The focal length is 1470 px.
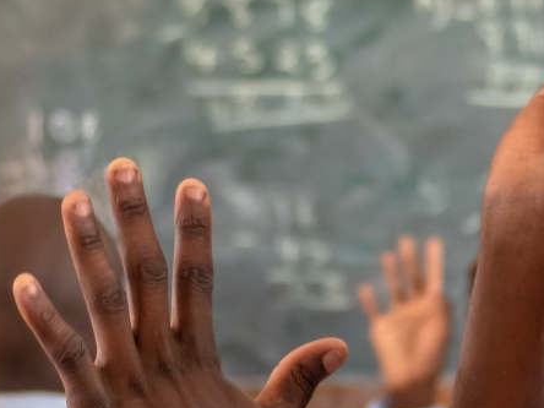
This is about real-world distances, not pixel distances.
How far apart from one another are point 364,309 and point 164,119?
0.65 m

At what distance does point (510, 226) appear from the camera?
117 centimetres

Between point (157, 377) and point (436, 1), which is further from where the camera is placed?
point (436, 1)

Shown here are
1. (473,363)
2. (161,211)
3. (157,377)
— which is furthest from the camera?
(161,211)

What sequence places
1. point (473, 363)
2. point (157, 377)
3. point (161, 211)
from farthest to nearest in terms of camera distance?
point (161, 211) → point (473, 363) → point (157, 377)

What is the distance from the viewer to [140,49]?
3.51 metres

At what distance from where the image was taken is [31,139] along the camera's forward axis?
11.5 ft

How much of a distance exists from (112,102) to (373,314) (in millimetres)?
982

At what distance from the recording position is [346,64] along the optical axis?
11.5 feet

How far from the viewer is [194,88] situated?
3506 mm

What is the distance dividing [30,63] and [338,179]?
31.2 inches

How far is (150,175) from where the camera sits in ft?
11.4

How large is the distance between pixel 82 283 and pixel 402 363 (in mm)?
1609

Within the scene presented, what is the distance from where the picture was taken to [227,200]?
3.49m

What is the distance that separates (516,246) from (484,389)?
115mm

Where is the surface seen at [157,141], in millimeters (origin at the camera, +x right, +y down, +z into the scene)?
(-275, -150, 3505)

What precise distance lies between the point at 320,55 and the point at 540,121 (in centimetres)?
223

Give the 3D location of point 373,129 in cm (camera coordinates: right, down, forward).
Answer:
(24, -18, 349)

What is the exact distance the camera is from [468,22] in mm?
3497

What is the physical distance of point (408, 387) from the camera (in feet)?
7.97

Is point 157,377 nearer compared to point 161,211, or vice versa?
point 157,377

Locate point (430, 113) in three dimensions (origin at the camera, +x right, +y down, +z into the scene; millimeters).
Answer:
(375, -215, 3496)
